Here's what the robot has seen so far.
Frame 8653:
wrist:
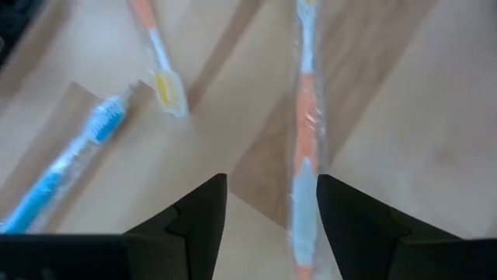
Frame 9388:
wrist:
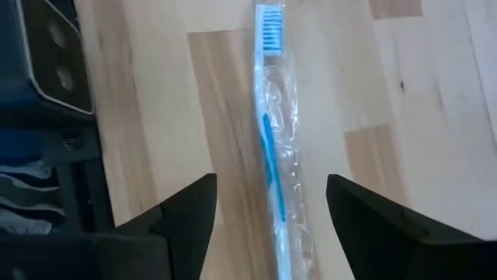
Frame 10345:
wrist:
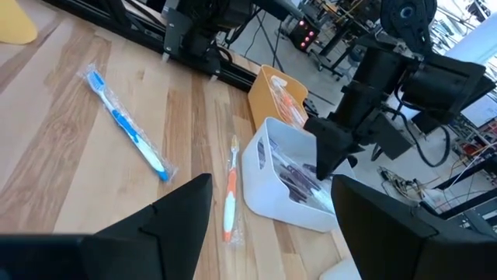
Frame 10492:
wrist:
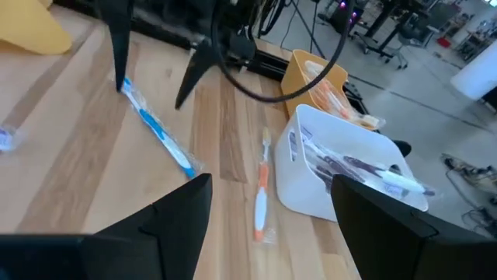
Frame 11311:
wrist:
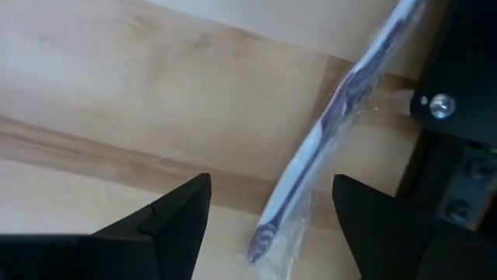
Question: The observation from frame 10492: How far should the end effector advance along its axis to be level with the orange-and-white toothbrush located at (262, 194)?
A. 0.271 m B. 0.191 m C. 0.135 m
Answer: B

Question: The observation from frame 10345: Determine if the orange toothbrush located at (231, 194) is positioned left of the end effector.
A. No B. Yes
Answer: B

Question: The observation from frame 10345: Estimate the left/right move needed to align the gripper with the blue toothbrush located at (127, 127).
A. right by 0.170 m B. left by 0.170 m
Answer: B

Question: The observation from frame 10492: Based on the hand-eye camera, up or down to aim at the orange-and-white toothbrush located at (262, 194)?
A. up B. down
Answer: B

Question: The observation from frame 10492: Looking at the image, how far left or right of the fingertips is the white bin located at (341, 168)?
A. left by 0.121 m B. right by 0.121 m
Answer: B

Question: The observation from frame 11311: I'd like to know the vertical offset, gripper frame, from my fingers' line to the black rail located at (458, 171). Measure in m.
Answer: Up by 0.006 m.

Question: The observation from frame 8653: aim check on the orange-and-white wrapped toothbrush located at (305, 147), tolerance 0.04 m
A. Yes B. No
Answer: A

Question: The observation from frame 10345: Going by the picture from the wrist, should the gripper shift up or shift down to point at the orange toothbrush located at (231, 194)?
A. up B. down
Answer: B

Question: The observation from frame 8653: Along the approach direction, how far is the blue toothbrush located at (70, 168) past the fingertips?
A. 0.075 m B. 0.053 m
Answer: B

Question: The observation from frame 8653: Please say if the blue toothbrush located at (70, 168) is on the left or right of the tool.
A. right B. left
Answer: B

